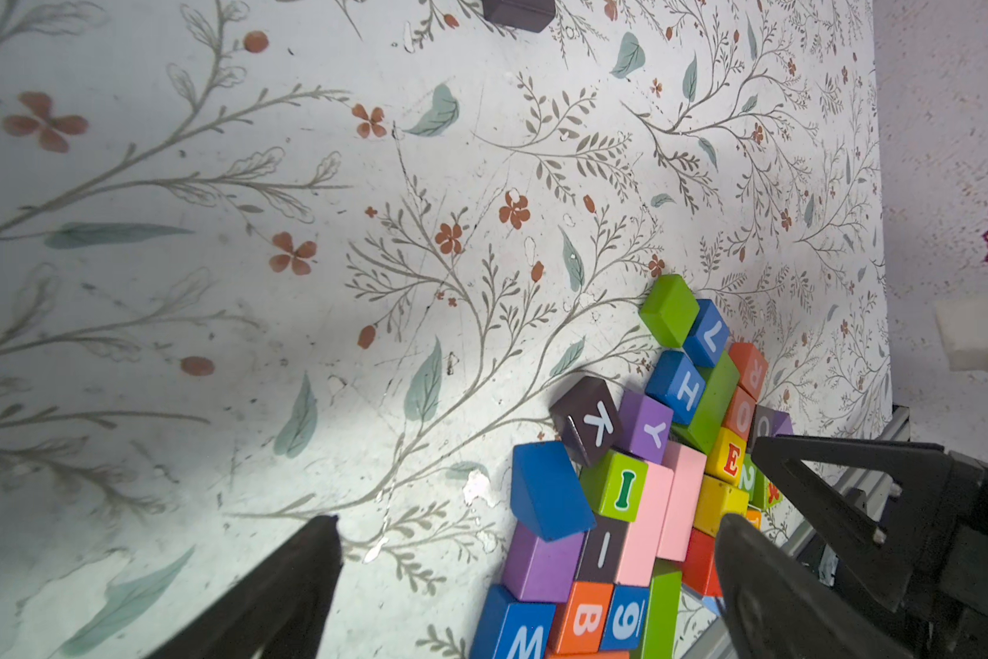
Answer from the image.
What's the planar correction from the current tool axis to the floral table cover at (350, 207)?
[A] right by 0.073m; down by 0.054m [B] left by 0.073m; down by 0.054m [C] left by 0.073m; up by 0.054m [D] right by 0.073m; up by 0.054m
C
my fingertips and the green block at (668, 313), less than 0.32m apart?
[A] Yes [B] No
A
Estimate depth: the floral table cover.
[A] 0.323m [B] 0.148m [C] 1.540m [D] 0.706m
B
